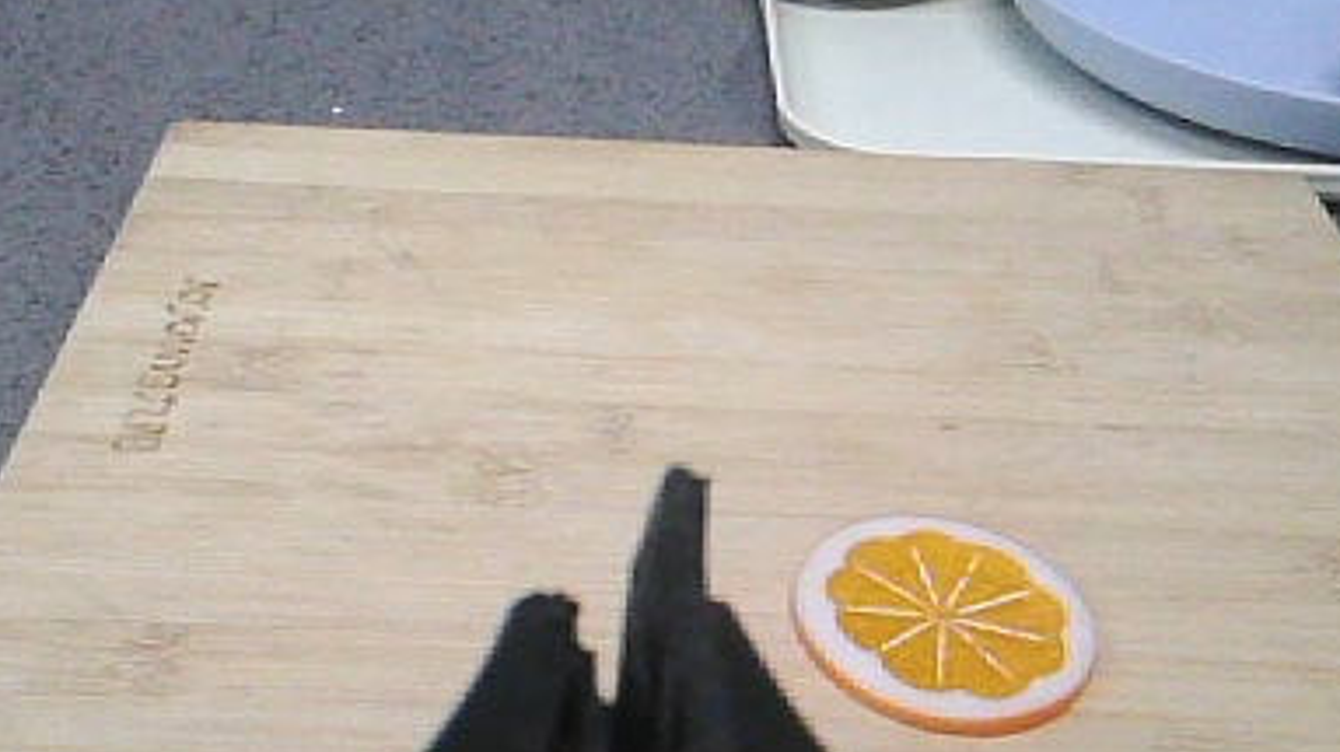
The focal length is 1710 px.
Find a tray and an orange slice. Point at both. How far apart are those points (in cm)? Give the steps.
Tray: at (935, 75), depth ≈ 57.7 cm
Orange slice: at (928, 617), depth ≈ 33.3 cm
Offset across the image ≈ 14.8 cm
Depth offset = 57.7 - 33.3 = 24.4 cm
Total distance = sqrt(offset across the image^2 + depth offset^2) = sqrt(14.8^2 + 24.4^2) = 28.5 cm
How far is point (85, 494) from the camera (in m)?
0.35
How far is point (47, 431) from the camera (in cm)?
37.0
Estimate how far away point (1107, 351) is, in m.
0.42
